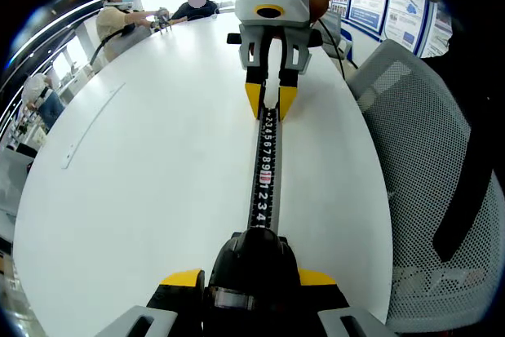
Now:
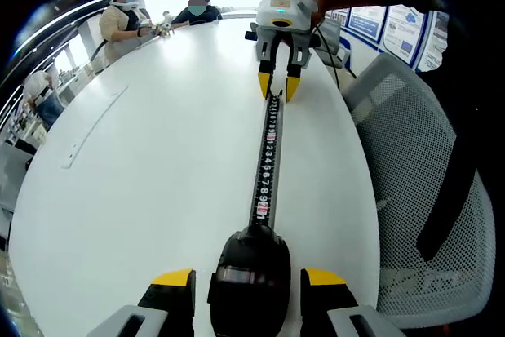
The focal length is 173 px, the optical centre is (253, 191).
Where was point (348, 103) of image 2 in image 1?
[353, 90]
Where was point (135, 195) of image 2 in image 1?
[130, 197]
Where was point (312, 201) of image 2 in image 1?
[317, 198]
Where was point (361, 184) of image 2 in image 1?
[370, 176]
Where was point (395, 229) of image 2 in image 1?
[408, 226]
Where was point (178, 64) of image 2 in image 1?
[175, 61]
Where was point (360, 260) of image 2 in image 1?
[371, 261]
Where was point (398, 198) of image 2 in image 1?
[410, 191]
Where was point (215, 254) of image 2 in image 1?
[212, 259]
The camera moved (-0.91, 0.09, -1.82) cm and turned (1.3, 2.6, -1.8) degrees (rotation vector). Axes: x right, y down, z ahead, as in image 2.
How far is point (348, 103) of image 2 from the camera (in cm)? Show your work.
In image 1: (353, 90)
Lens distortion: too large to triangulate
Depth by eye ≈ 31.1 cm
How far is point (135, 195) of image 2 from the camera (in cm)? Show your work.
In image 1: (130, 197)
Lens distortion: too large to triangulate
Depth by eye ≈ 19.5 cm
